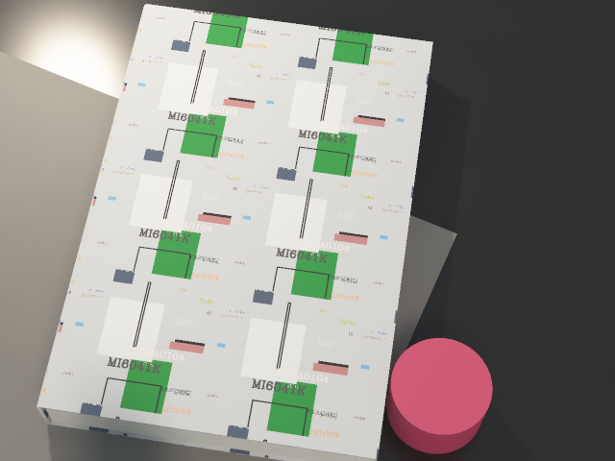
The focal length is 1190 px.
**If I'm looking through this camera, how far away is point x=386, y=176?
[a] 159 mm
[b] 320 mm
[c] 79 mm
[d] 643 mm**
d

**Report the depth value at the cylinder @ x=438, y=395.
[a] 321 mm
[b] 585 mm**
b

**What's the z-distance of point x=226, y=314 from the camera?
[a] 1098 mm
[b] 607 mm**
b

